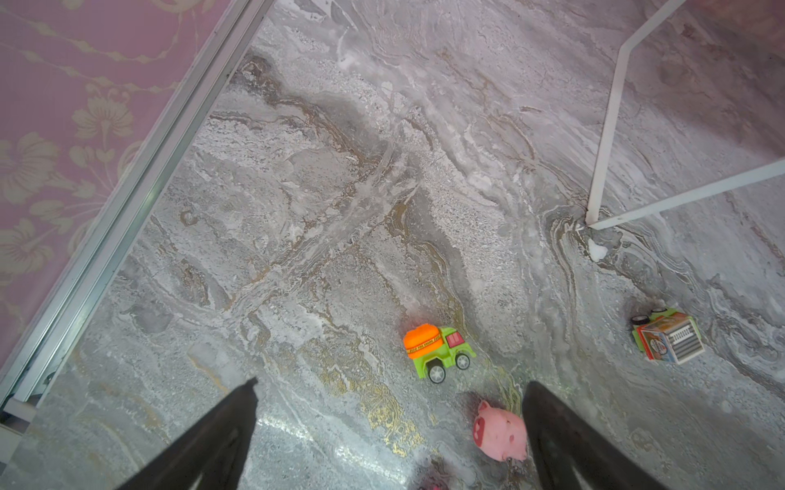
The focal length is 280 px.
In the plane at right angles to the fingers, the tool must move to align with the pink pig by 8.2 centimetres to the right and 12.1 centimetres down.
